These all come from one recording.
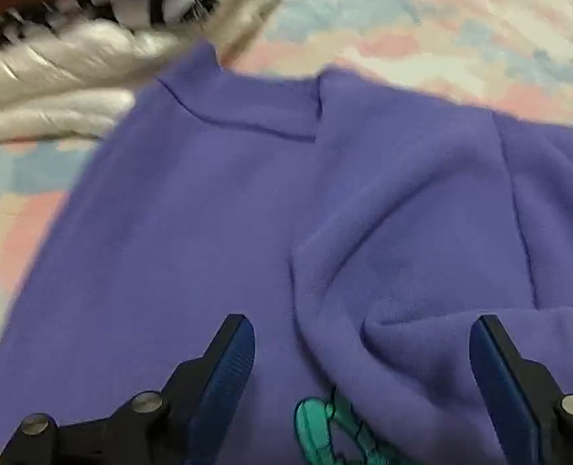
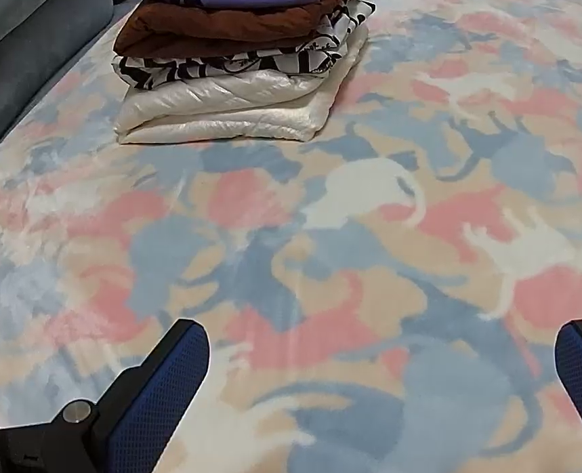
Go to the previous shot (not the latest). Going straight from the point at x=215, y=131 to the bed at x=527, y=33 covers 444 millimetres.
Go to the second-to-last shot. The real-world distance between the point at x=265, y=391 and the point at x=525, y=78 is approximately 399 millimetres.
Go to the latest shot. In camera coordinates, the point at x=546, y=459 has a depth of 179 millimetres.
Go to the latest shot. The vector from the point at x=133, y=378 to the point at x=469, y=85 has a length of 497 millimetres.
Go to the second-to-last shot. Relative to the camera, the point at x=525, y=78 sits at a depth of 359 millimetres.
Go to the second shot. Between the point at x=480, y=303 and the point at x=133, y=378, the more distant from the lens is the point at x=480, y=303.
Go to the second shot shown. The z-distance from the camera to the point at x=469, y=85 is 455 millimetres.
